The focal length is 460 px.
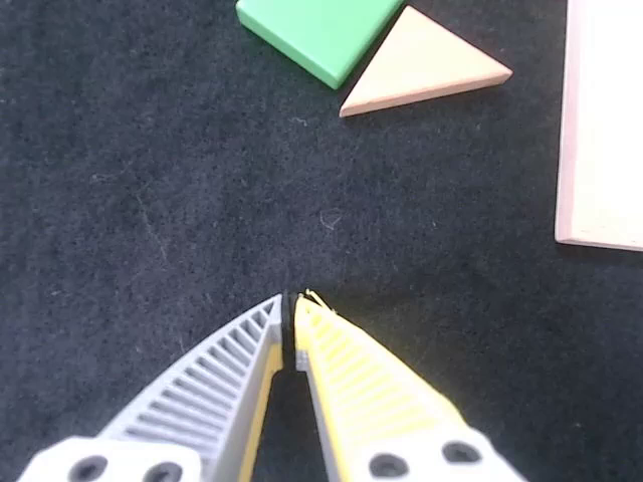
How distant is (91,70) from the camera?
5.14 inches

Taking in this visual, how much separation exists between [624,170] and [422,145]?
5.8 centimetres

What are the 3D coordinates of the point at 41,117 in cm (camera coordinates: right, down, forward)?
(-7.6, -3.3, 13.0)

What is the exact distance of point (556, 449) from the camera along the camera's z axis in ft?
0.422

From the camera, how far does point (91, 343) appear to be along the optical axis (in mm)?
128

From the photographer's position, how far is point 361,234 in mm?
130

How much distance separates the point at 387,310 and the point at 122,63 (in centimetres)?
10.3

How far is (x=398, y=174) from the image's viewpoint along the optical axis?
0.430ft

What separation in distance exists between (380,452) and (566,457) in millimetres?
89

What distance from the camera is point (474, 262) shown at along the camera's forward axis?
130mm

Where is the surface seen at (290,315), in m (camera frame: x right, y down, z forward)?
(-0.006, 0.023, 0.129)

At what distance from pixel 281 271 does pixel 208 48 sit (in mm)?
67

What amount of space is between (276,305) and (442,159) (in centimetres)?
6.3

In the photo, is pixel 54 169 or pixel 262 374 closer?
pixel 262 374

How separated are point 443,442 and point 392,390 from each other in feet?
0.053

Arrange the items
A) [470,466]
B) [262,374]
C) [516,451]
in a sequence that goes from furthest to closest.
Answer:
[516,451] → [262,374] → [470,466]

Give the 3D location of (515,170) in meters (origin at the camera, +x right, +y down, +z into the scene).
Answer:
(0.059, -0.019, 0.131)

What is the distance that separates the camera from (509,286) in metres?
0.130

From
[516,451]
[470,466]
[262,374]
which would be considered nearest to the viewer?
[470,466]

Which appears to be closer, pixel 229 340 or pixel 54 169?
pixel 229 340

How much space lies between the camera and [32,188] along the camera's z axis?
0.129m

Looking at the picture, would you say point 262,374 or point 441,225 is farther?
point 441,225

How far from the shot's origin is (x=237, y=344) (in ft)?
0.342
